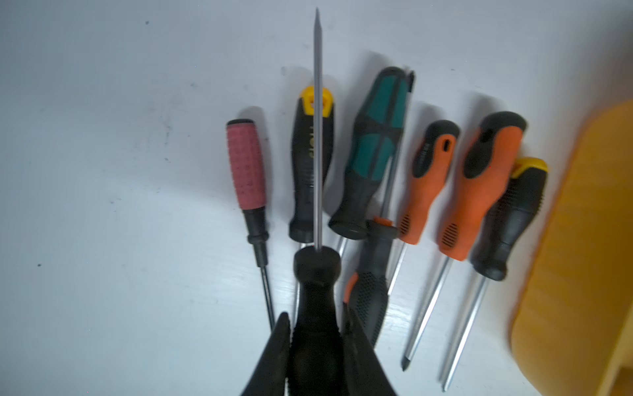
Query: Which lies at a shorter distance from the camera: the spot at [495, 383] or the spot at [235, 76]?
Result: Measured from the camera, the closer of the spot at [495, 383] and the spot at [235, 76] is the spot at [235, 76].
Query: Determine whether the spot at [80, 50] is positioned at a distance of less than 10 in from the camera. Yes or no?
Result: yes
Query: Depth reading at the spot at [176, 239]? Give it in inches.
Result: From the viewpoint of this photo, the spot at [176, 239] is 6.5 in away.
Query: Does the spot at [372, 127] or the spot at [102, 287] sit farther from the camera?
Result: Of the spot at [372, 127] and the spot at [102, 287], the one farther from the camera is the spot at [102, 287].
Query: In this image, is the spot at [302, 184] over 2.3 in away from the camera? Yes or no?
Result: yes
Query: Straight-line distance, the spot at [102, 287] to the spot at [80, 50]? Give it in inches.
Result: The distance from the spot at [102, 287] to the spot at [80, 50] is 6.2 in.
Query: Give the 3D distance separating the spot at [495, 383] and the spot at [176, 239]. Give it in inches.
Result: The actual distance between the spot at [495, 383] and the spot at [176, 239] is close to 11.2 in.
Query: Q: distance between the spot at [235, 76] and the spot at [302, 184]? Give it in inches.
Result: The distance of the spot at [235, 76] from the spot at [302, 184] is about 3.5 in.
